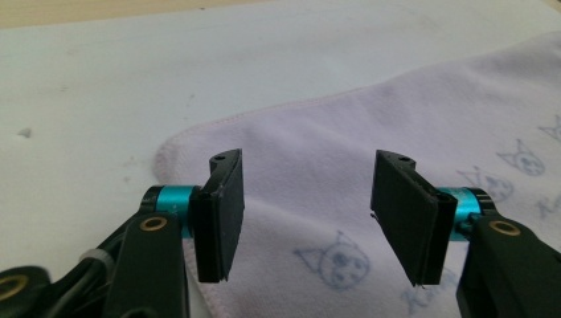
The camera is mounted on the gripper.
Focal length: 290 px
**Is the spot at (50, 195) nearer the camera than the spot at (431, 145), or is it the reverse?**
The spot at (50, 195)

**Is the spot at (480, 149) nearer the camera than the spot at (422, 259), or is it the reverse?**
The spot at (422, 259)

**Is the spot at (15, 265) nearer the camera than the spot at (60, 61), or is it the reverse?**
The spot at (15, 265)

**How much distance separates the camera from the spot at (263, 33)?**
22.1cm

